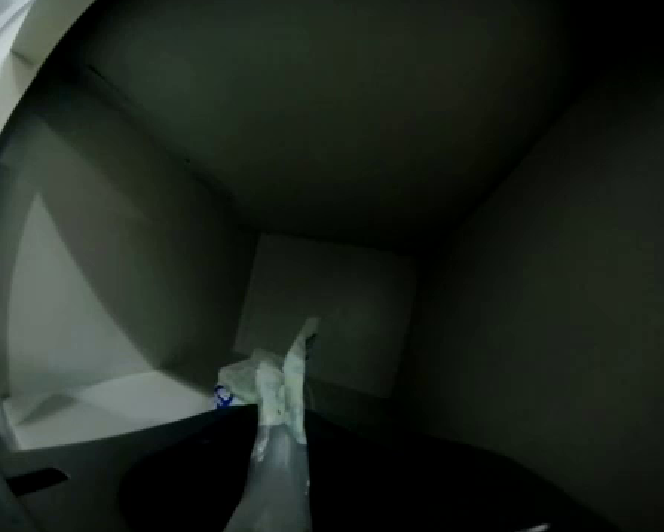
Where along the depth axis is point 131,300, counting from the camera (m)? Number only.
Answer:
0.153
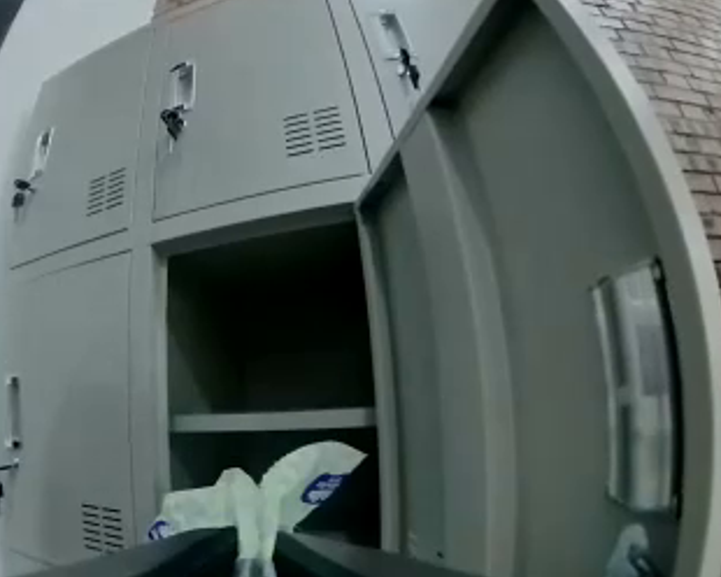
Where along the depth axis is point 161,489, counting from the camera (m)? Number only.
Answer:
0.301
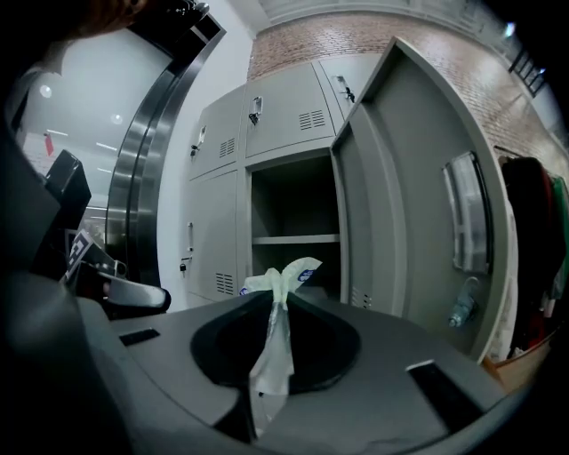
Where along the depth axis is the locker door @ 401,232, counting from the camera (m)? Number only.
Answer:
0.129
